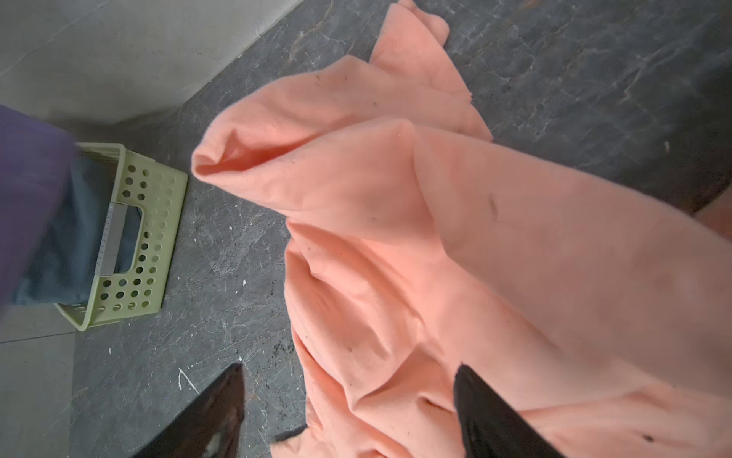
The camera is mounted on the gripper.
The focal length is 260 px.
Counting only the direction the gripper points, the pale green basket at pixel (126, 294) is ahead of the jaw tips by 198 mm.
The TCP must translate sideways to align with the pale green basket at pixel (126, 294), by 282 mm left.
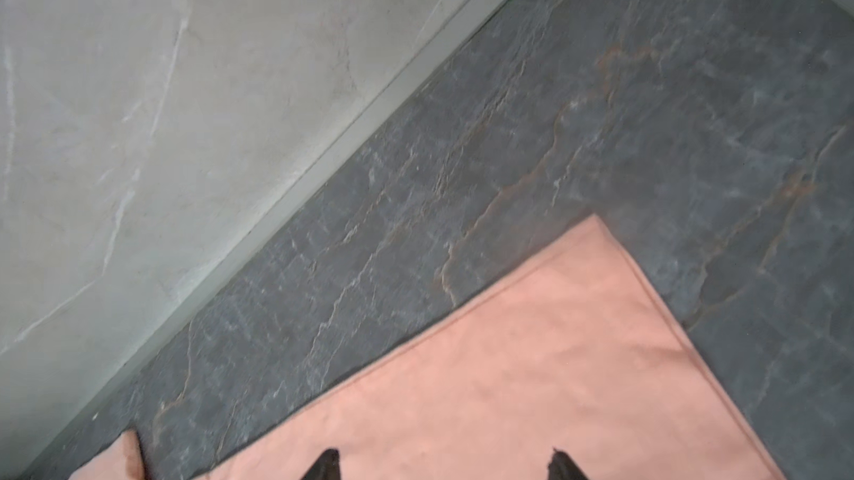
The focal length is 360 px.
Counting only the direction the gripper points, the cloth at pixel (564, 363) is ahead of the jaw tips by 78 mm.
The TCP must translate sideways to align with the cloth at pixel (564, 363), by 63 mm right.
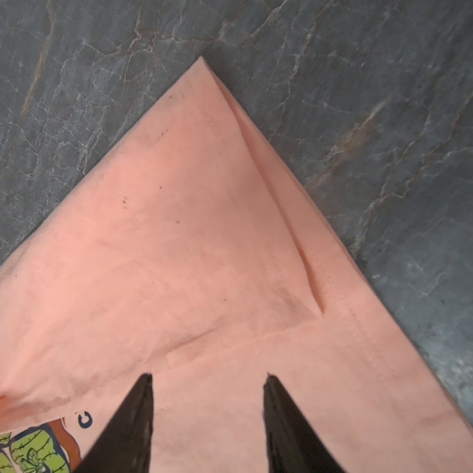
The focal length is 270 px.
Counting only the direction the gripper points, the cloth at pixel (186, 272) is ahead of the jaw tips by 91 mm.
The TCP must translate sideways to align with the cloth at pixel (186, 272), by 13 mm left.
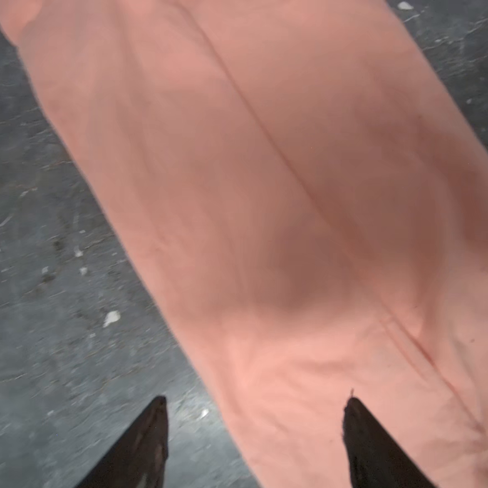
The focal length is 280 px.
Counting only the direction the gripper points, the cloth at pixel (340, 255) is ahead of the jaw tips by 101 mm.
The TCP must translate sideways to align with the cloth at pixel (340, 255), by 57 mm right.
